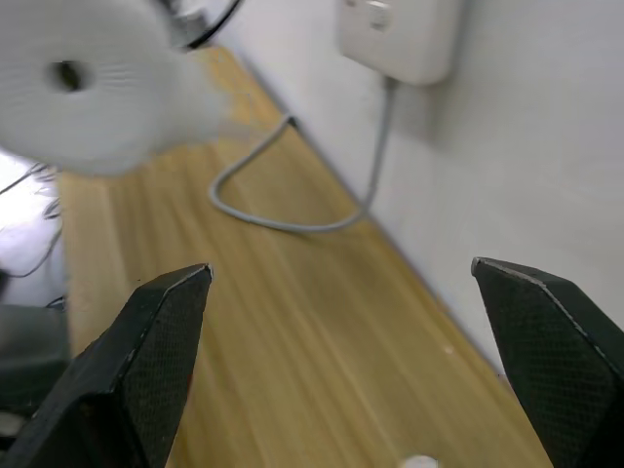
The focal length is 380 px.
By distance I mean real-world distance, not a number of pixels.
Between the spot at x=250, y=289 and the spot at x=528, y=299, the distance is 27.9 cm.
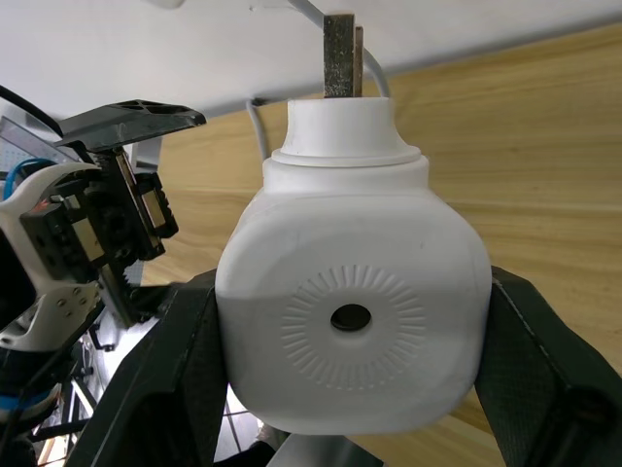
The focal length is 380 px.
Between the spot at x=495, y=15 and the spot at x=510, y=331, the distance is 21.8 cm.
